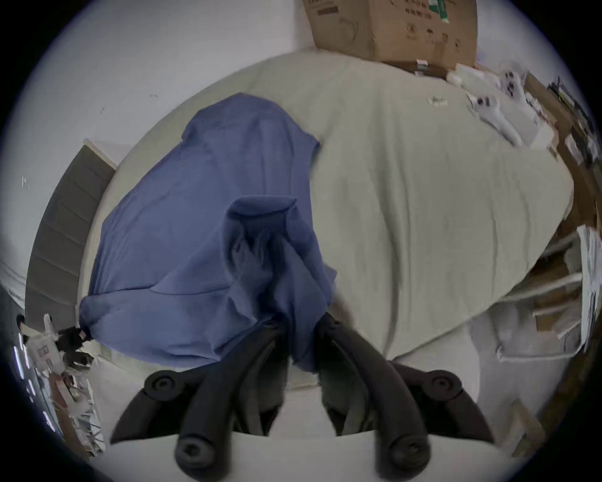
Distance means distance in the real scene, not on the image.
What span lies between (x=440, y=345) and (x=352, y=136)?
22.4 cm

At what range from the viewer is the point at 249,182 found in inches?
7.45

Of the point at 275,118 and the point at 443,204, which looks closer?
the point at 443,204

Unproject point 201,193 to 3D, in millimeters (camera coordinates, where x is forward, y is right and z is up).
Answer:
(211, -134, 64)

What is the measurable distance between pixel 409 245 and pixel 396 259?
0.02 meters

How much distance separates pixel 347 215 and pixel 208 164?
21.7 cm

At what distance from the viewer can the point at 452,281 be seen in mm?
102

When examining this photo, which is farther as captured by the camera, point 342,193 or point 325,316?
point 342,193

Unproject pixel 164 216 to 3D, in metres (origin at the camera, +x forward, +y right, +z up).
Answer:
(0.215, -0.205, 0.037)

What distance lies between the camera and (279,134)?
20.7 cm

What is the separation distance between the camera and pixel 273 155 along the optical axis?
19.6 cm

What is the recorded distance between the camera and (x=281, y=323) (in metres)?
0.09

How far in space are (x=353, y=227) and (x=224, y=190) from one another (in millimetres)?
158

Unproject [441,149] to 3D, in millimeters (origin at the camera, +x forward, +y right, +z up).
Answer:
(147, 166, 108)

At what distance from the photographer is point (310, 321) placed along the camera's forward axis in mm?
96

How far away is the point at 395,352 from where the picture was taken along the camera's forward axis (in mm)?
98

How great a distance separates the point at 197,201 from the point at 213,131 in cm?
14.9

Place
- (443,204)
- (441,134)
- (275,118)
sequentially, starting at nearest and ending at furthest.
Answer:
1. (443,204)
2. (441,134)
3. (275,118)

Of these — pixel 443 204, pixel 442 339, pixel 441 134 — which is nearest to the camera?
pixel 442 339

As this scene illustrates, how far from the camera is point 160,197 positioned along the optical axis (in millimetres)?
236

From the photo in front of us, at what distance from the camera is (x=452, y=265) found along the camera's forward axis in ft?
0.35

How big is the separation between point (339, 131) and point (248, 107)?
19.9 cm

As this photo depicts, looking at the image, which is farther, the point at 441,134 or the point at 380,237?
the point at 441,134
